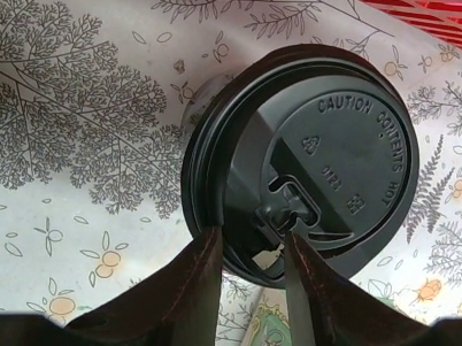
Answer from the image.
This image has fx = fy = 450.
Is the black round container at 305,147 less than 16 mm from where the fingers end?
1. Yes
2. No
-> 2
